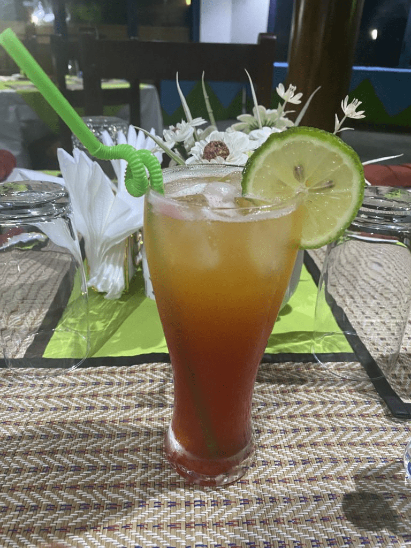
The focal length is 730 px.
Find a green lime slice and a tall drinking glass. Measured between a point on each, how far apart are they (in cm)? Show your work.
Green lime slice: pixel (309, 179), depth ≈ 35.5 cm
Tall drinking glass: pixel (215, 309), depth ≈ 35.0 cm
Gap across the image ≈ 7.8 cm
Depth gap = 35.5 − 35.0 = 0.5 cm
Total distance = √(gap across the image² + depth gap²) = √(7.8² + 0.5²) = 7.8 cm
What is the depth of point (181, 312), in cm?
35.6
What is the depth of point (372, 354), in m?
0.447
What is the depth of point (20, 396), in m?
0.407
